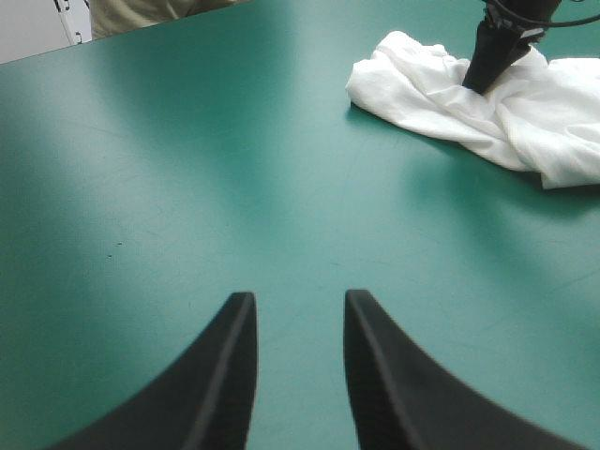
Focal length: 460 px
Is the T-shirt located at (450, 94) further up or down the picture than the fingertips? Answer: up
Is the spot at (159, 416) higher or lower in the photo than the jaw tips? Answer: lower
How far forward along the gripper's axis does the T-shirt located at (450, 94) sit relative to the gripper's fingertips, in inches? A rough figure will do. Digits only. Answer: 15
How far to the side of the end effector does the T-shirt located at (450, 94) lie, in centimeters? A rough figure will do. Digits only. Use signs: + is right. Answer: 16
